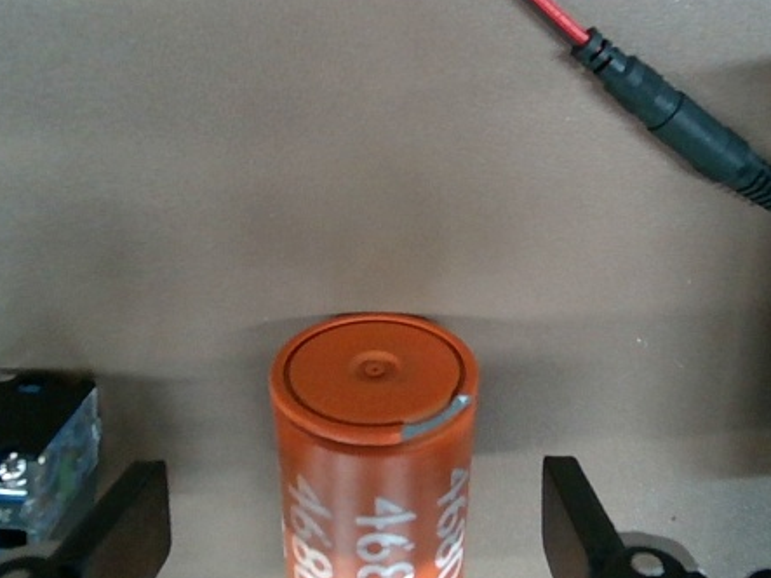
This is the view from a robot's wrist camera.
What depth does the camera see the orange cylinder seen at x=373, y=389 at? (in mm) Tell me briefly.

Maybe 142 mm.

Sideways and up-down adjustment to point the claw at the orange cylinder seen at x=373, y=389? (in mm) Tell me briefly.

Translate 5 mm right and 29 mm up.

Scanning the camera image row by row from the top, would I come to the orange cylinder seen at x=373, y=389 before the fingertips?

Yes.

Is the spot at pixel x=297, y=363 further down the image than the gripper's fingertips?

No.

